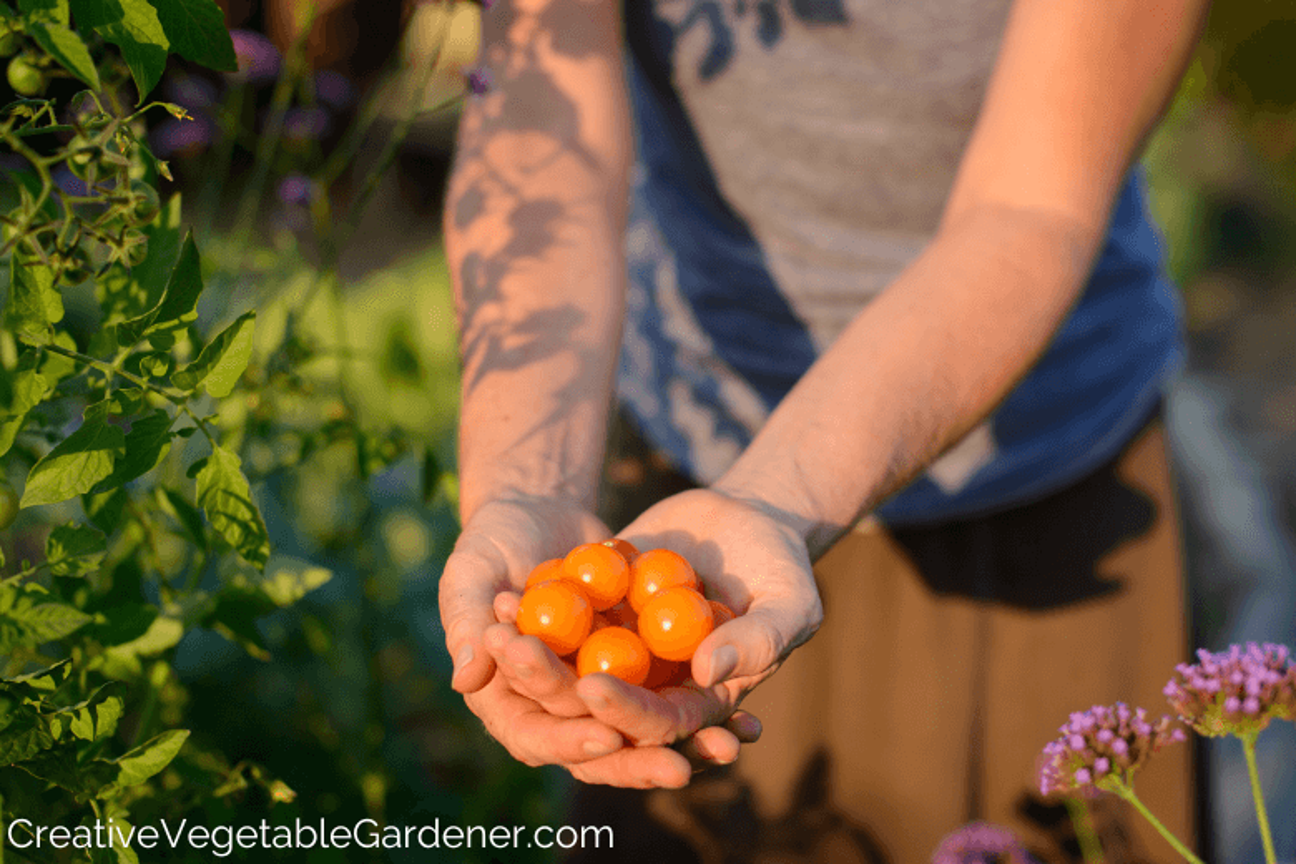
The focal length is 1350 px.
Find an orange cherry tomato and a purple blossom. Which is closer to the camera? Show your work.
Orange cherry tomato: pixel (675, 623), depth ≈ 40.4 cm
Purple blossom: pixel (1102, 748), depth ≈ 35.1 cm
Compare the depths: 35.1 < 40.4
Answer: purple blossom
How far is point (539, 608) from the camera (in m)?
0.406
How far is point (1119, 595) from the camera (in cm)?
59.9
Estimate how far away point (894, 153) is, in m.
0.577
